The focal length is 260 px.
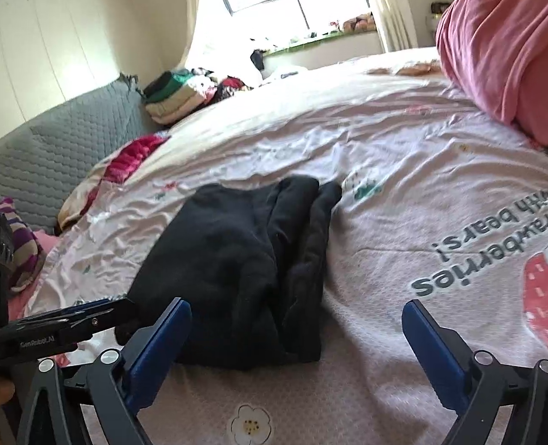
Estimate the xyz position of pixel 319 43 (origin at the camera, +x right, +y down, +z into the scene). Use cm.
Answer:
(42.7, -188.1, 225.3)

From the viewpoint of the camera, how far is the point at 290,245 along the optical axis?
0.210m

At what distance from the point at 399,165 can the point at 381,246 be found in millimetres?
142

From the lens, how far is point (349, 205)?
0.286 metres

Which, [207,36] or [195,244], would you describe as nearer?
[195,244]

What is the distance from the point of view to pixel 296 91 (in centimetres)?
100.3

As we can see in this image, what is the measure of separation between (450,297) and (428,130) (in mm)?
327

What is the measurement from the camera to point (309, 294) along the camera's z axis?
0.163 meters

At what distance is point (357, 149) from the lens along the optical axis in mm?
382

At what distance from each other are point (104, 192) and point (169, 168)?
0.298 meters

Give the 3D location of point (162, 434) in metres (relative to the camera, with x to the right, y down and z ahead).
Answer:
(-0.095, 0.168, 0.144)

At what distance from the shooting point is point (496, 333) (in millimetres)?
113

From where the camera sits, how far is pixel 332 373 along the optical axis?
0.481ft

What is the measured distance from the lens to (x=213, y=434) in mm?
136

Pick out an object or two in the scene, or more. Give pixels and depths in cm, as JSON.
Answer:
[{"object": "cloth", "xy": [248, 257], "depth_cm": 19.0}]

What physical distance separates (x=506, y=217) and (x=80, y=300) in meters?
0.615

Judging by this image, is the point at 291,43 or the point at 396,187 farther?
the point at 291,43

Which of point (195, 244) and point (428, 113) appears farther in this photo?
point (428, 113)
